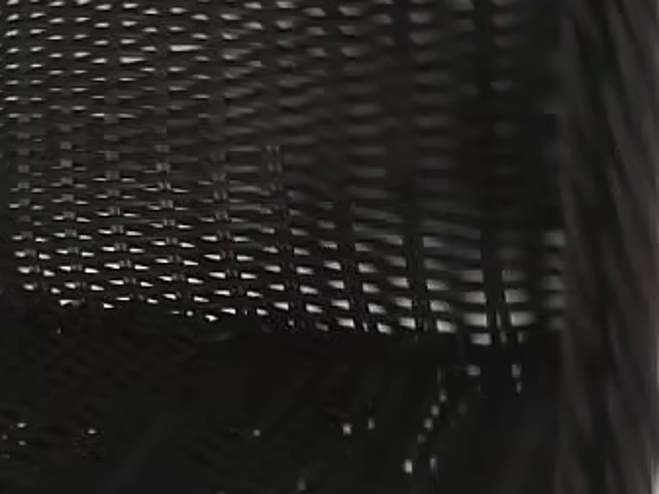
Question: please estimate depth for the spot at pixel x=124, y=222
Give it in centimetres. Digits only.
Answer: 35.8

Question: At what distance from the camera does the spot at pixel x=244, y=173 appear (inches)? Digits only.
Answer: 13.0

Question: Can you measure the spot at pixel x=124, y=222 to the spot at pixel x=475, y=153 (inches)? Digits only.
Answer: 5.3

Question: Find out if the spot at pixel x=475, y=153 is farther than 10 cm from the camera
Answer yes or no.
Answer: Yes

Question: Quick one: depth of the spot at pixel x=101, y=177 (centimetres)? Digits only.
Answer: 36.4

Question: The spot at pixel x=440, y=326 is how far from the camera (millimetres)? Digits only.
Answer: 294

